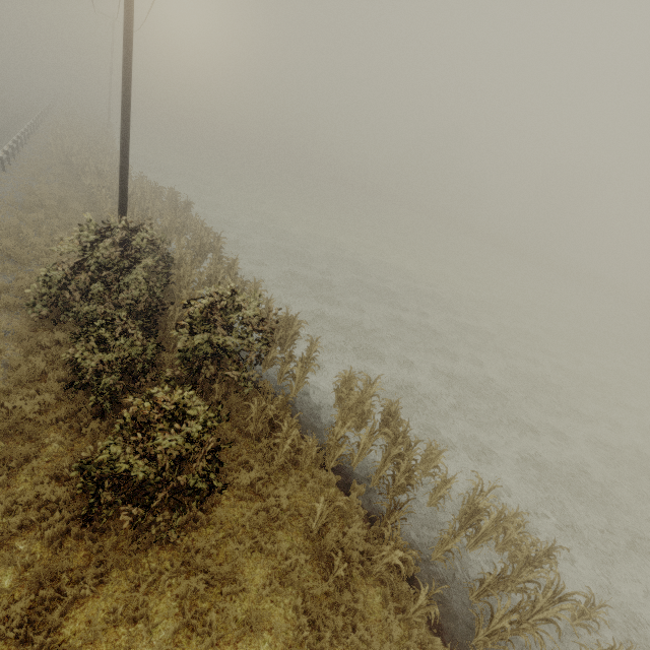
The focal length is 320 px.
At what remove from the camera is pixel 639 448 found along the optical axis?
15516mm

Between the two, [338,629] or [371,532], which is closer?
[338,629]

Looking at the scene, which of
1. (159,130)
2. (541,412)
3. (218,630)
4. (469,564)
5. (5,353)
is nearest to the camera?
(218,630)

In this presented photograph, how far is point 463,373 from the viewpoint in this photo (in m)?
16.7

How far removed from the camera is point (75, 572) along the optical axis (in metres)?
5.67

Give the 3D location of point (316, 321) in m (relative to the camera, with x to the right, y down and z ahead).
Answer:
(-0.45, -0.18, 16.83)

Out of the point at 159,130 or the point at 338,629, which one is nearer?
the point at 338,629

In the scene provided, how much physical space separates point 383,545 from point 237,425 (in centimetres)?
496

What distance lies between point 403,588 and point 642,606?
7437mm

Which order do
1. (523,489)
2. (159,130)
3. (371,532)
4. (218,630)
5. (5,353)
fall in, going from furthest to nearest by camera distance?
1. (159,130)
2. (523,489)
3. (5,353)
4. (371,532)
5. (218,630)

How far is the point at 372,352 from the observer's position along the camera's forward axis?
1577 cm

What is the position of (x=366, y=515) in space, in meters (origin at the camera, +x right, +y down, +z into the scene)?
(1.07, 4.96, 8.46)

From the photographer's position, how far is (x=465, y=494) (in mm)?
10180

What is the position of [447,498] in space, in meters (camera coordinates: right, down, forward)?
(3.71, 5.24, 9.84)

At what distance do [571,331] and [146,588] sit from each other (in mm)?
33859

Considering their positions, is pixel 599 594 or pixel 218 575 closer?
pixel 218 575

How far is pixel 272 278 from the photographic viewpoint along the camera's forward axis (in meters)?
19.8
